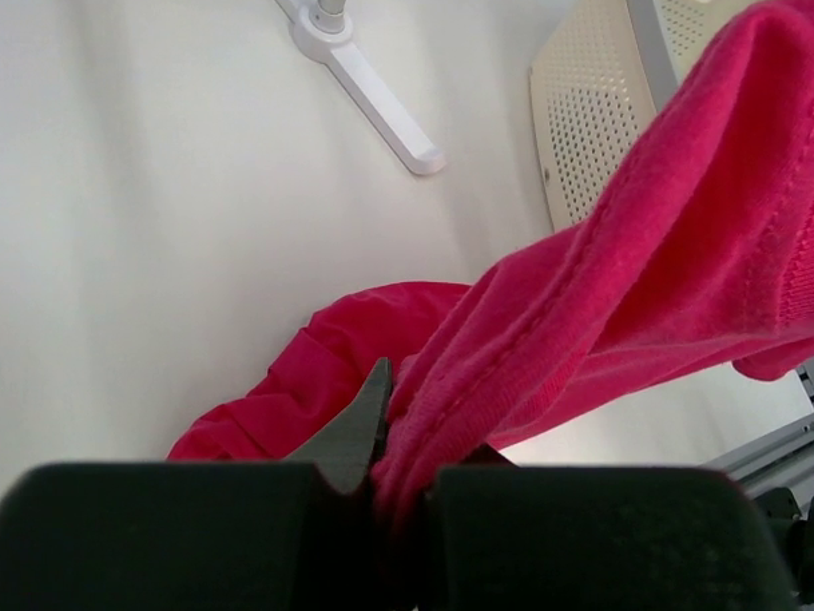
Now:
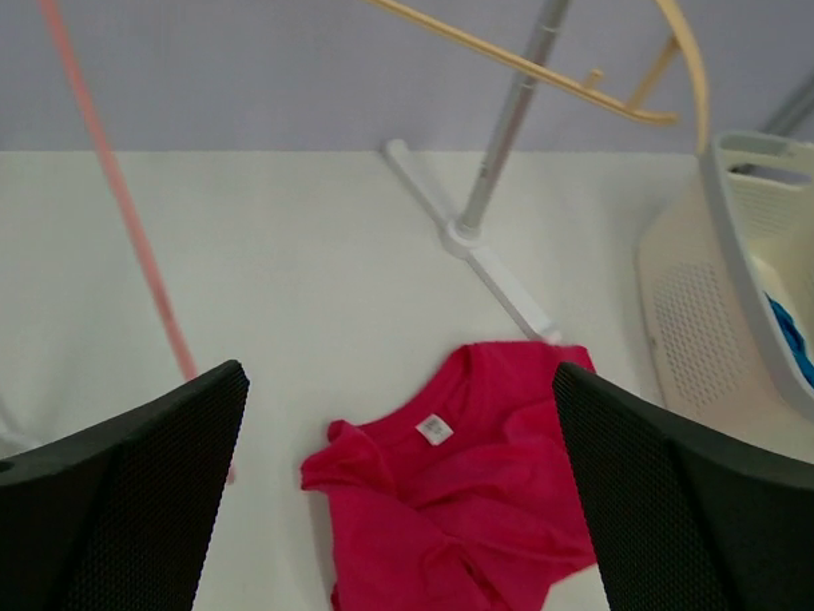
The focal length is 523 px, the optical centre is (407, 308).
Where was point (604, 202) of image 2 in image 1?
[495, 13]
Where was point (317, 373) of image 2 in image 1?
[114, 204]
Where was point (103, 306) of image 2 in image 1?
out of view
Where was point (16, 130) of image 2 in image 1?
out of view
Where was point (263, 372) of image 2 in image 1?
[25, 201]
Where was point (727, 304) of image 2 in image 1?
[641, 115]
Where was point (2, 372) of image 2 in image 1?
out of view
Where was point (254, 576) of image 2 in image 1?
hidden
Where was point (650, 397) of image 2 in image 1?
[541, 238]
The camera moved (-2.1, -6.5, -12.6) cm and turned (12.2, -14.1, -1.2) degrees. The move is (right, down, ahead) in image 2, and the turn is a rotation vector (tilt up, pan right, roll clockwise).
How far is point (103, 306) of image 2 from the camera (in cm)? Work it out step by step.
In image 1: out of view, so can't triangulate
Depth ≈ 57.1 cm
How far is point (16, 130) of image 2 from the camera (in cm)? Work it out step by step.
In image 1: out of view, so can't triangulate
Depth ≈ 62.9 cm
